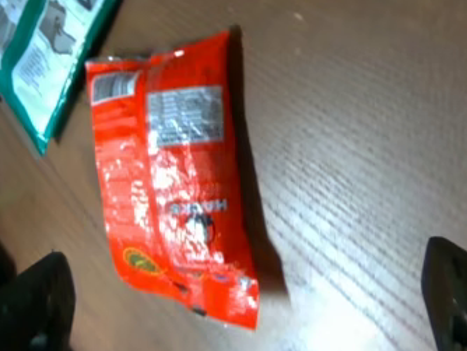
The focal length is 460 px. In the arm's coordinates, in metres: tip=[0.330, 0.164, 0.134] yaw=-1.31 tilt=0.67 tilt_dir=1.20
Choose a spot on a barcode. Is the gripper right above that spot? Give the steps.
Barcode: pixel (115, 84)
Spot straight below the gripper: (403, 178)
Gap right in the picture ≈ -0.165 m
Gap up in the picture ≈ 0.045 m
Picture right, in the arm's axes = (cos(yaw), sin(yaw)) = (cos(-1.31), sin(-1.31)) = (0.258, -0.966)
Picture up, in the arm's axes = (-sin(yaw), cos(yaw)) = (0.966, 0.258)
Move = gap right × picture right + gap up × picture up = -0.165 × (0.258, -0.966) + 0.045 × (0.966, 0.258) = (0.001, 0.171) m
Target = tip + move = (0.330, 0.164) + (0.001, 0.171) = (0.331, 0.335) m
Distance to move = √(0.001² + 0.171²) = 0.171 m
Lined up (within 0.02 m)? 0.171 ≥ 0.02, so no
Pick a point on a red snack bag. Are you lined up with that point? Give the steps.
Red snack bag: pixel (161, 98)
Spot straight below the gripper: (403, 178)
Gap right in the picture ≈ -0.127 m
Gap up in the picture ≈ 0.037 m
Picture right, in the arm's axes = (cos(yaw), sin(yaw)) = (cos(-1.31), sin(-1.31)) = (0.258, -0.966)
Picture up, in the arm's axes = (-sin(yaw), cos(yaw)) = (0.966, 0.258)
Move = gap right × picture right + gap up × picture up = -0.127 × (0.258, -0.966) + 0.037 × (0.966, 0.258) = (0.003, 0.132) m
Target = tip + move = (0.330, 0.164) + (0.003, 0.132) = (0.333, 0.296) m
Distance to move = √(0.003² + 0.132²) = 0.132 m
Lined up (within 0.02 m)? 0.132 ≥ 0.02, so no
